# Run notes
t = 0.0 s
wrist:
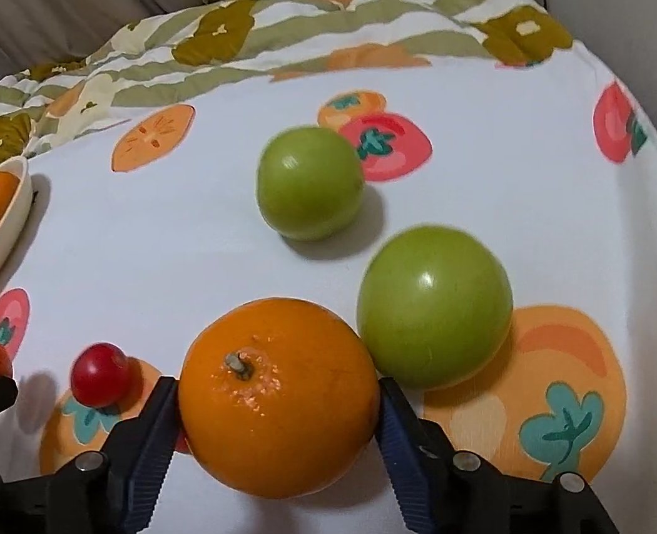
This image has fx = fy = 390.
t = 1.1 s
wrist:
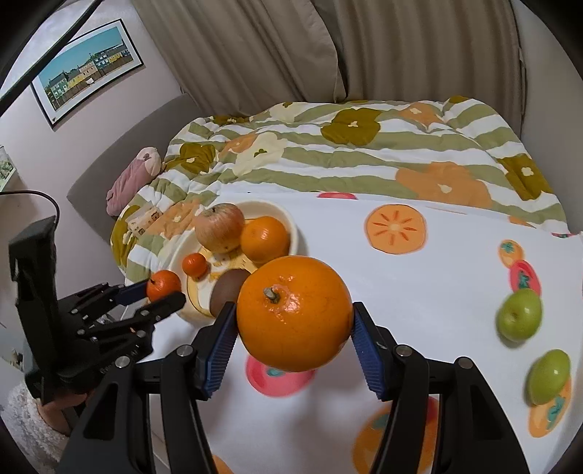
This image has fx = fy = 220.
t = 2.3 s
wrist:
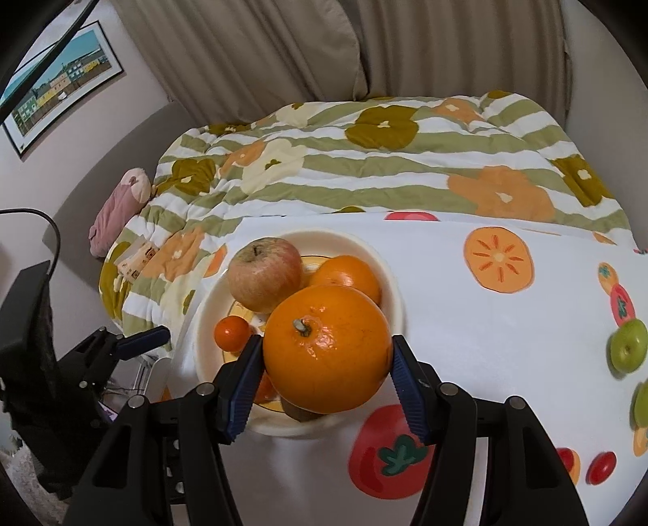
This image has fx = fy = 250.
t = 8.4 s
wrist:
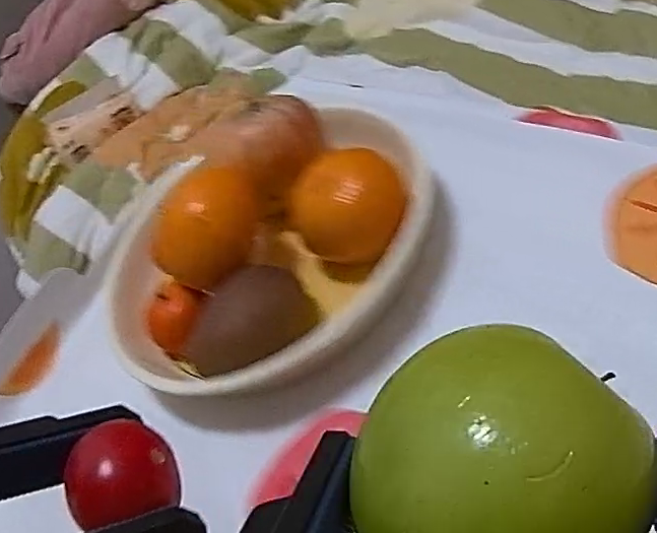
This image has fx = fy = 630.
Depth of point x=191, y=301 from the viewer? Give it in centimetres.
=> 31.8 cm
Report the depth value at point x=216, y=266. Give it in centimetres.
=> 29.8 cm
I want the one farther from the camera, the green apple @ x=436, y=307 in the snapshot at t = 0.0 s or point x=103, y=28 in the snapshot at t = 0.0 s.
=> point x=103, y=28 in the snapshot at t = 0.0 s
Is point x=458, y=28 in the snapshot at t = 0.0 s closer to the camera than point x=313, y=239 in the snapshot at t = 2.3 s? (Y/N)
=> N
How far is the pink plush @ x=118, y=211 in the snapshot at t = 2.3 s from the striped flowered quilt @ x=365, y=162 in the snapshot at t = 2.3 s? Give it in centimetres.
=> 92.9 cm
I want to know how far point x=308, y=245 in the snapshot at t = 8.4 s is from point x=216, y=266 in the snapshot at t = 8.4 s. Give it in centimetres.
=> 4.7 cm
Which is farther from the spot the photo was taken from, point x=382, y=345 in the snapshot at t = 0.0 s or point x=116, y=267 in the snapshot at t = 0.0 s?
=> point x=116, y=267 in the snapshot at t = 0.0 s
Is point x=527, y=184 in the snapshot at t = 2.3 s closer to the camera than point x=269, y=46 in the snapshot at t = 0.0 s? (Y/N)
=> Y
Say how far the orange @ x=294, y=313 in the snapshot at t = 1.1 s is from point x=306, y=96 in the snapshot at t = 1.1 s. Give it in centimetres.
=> 130.9 cm
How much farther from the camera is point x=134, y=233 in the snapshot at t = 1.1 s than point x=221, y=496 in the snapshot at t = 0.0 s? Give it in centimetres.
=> 62.8 cm
